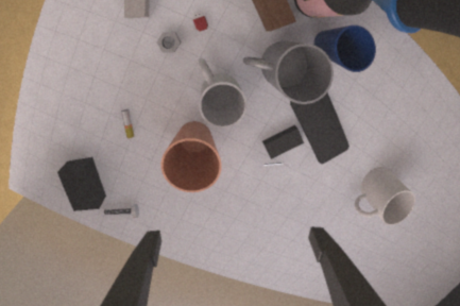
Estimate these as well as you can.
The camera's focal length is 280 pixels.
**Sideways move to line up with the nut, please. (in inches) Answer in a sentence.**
I'd say 3.6in to the left.

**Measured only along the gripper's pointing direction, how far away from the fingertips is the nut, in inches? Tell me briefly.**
Roughly 13.2in.

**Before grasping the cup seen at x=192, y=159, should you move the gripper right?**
No.

